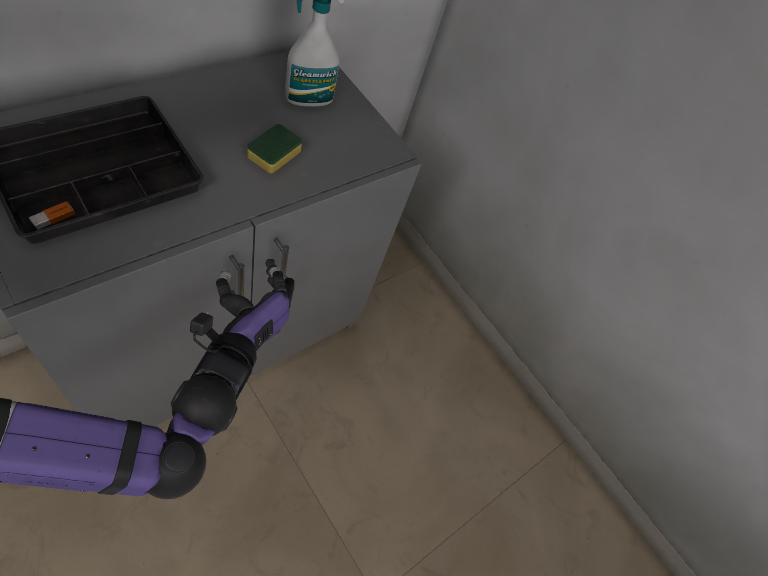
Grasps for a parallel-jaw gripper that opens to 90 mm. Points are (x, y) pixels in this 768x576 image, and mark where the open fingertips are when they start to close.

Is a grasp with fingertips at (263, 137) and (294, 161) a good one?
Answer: Yes

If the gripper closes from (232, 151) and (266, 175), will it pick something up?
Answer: No

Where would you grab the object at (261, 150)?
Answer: [[243, 151], [279, 174]]

